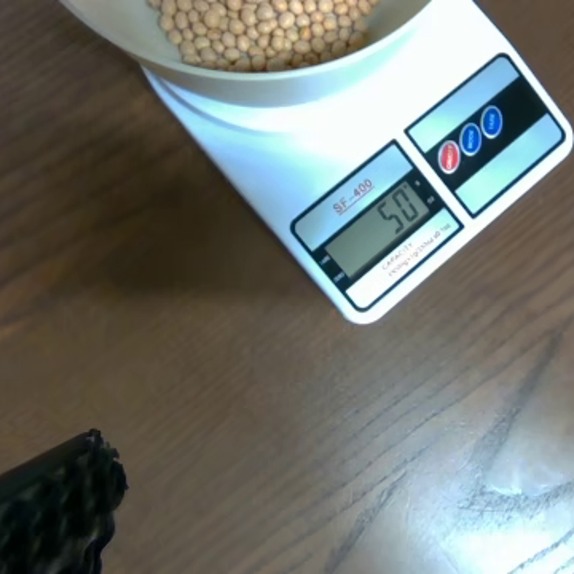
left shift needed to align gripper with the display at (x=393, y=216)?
No.
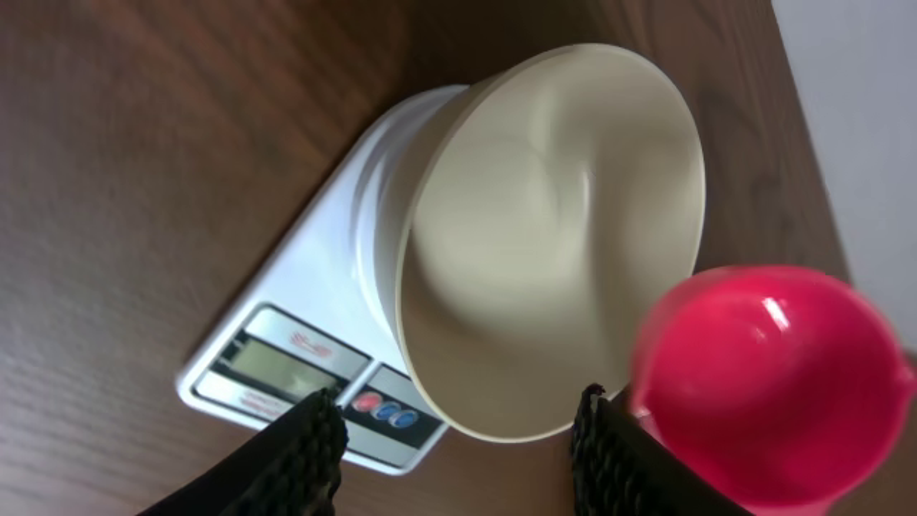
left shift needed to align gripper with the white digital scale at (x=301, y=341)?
Yes.
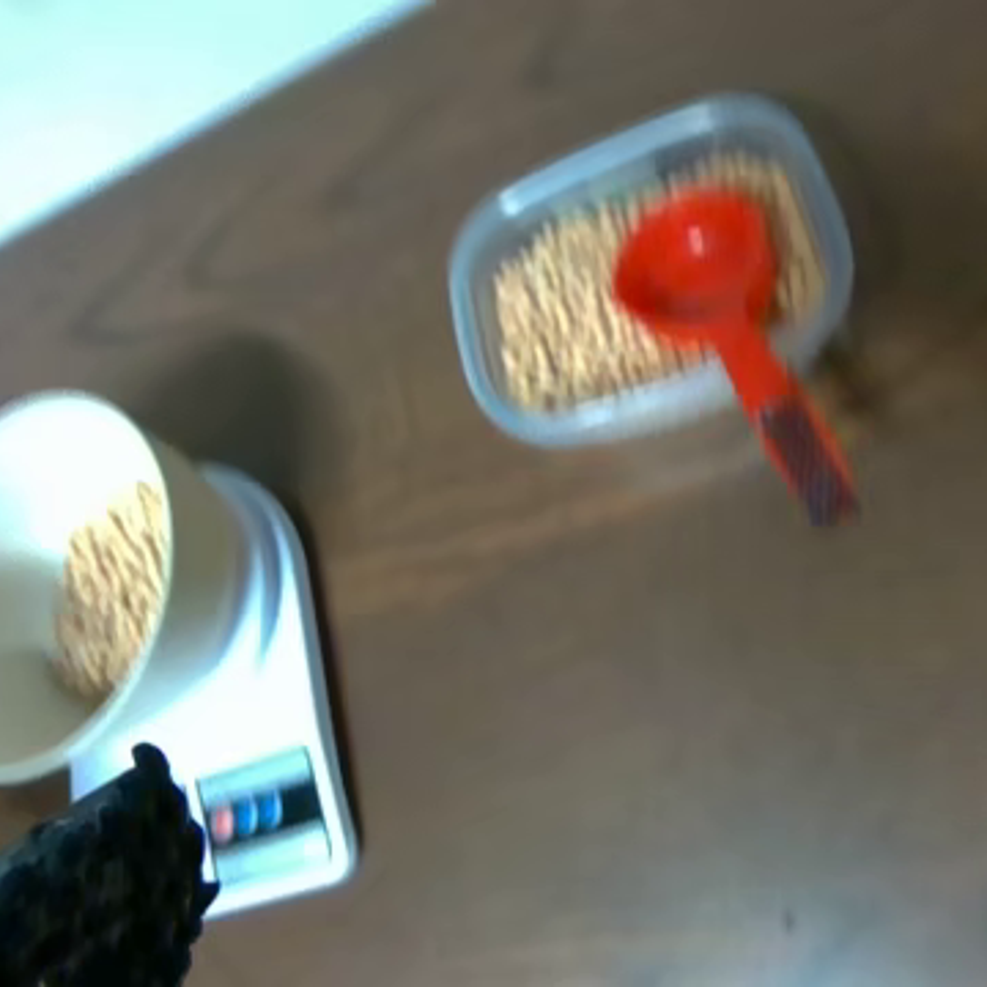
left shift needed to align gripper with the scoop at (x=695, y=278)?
No.
